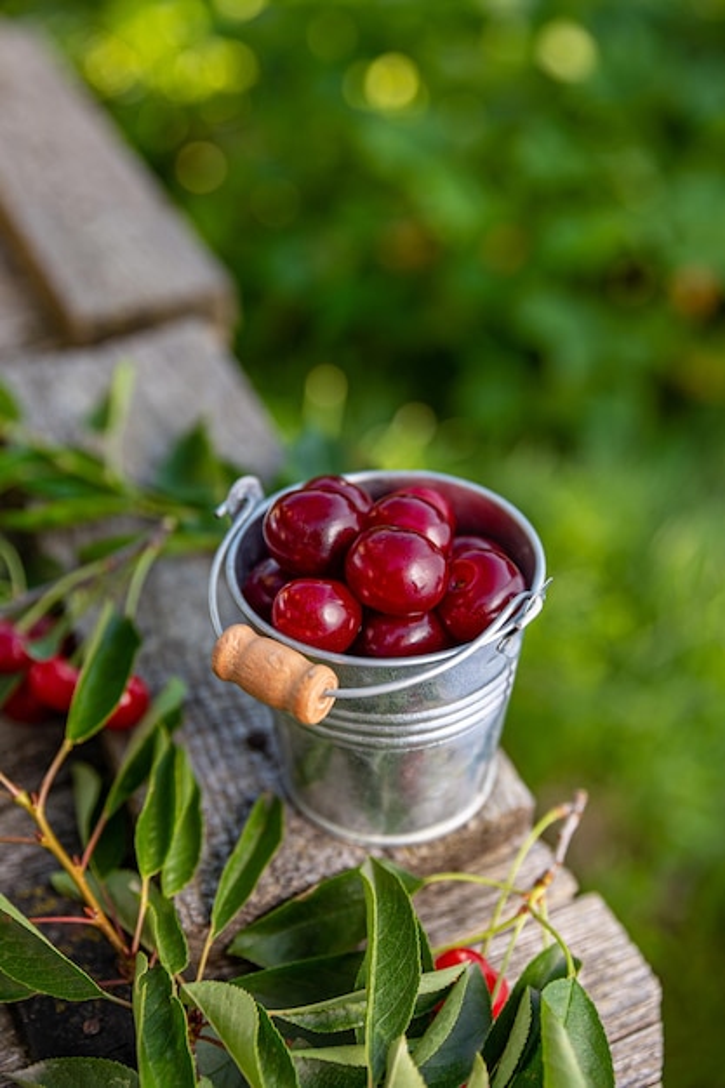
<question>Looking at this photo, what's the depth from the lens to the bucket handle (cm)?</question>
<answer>39.9 cm</answer>
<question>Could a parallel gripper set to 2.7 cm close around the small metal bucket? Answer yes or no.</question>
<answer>no</answer>
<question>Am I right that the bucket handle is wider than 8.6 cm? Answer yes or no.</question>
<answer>no</answer>
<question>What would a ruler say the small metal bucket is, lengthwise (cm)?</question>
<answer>8.9 cm</answer>
